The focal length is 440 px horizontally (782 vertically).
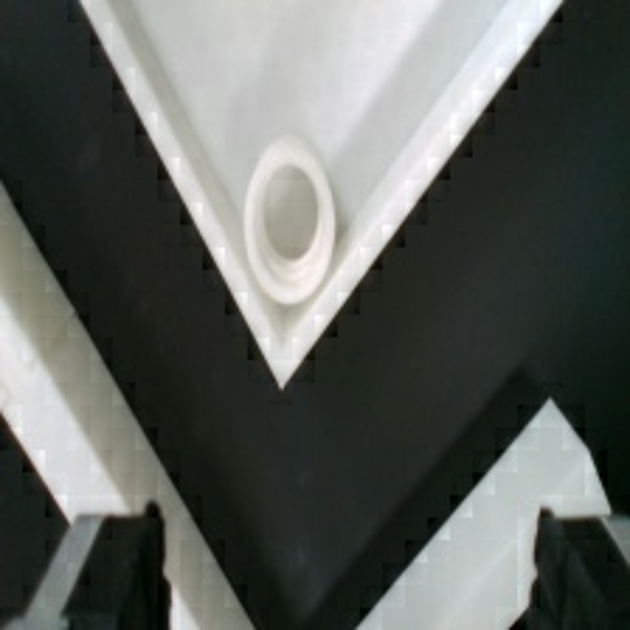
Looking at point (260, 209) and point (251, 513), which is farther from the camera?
point (251, 513)

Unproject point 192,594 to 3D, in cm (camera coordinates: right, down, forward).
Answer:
(-5.2, 6.6, 18.4)

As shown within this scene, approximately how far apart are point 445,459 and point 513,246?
6.2 cm

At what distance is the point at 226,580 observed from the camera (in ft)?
0.69

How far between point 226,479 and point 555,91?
0.554ft

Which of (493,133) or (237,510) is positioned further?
(237,510)

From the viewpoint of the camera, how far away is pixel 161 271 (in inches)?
7.34

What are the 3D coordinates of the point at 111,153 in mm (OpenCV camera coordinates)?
(-83, -35, 178)

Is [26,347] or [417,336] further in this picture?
[417,336]

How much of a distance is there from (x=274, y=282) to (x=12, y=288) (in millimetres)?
97

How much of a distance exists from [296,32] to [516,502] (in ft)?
0.47

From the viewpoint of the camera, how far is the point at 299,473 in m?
0.20

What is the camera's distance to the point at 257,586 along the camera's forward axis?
0.21m

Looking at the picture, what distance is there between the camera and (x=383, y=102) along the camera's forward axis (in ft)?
0.59

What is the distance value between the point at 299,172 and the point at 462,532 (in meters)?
0.12

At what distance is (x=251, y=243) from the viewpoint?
0.560ft

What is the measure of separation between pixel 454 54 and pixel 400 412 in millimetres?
88

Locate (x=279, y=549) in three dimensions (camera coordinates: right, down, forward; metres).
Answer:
(-0.019, 0.064, 0.211)

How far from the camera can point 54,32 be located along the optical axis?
0.557 ft

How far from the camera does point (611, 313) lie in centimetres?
19.8

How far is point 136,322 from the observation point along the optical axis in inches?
7.46
